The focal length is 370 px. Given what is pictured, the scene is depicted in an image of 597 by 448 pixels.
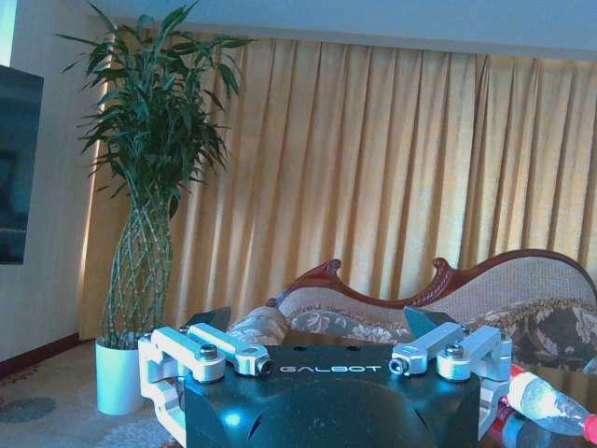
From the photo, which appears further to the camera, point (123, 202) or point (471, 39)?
point (123, 202)

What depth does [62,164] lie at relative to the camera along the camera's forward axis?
234.6 centimetres

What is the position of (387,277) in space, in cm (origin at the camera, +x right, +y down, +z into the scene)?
(58.9, 33.6, 250.1)

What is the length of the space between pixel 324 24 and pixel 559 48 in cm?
142.6

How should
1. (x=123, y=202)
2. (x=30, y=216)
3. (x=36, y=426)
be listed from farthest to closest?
(x=123, y=202) > (x=30, y=216) > (x=36, y=426)

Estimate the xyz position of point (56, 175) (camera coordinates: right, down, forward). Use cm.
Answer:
(-155.2, -33.7, 231.5)

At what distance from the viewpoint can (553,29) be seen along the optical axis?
201.8cm

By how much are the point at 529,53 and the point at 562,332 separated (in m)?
1.812

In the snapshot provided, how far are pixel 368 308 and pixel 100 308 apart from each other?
6.400ft

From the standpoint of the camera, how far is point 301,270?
2.558 meters

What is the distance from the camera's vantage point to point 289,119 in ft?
8.458

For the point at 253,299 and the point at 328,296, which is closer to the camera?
the point at 328,296

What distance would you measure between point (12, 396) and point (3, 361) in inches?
11.24

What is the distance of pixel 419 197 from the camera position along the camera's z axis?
2.483 m

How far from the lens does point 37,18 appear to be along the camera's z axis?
80.88 inches

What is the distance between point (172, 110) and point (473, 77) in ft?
6.428

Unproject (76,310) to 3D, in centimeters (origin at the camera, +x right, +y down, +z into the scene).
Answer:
(-162.0, 59.4, 263.7)

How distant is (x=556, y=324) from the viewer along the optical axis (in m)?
1.625

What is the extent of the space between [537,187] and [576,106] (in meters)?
0.589

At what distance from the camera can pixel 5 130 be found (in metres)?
1.735

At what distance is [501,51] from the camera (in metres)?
2.395

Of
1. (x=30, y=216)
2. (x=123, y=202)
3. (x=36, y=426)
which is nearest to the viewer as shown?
(x=36, y=426)

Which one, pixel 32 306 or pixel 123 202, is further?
pixel 123 202
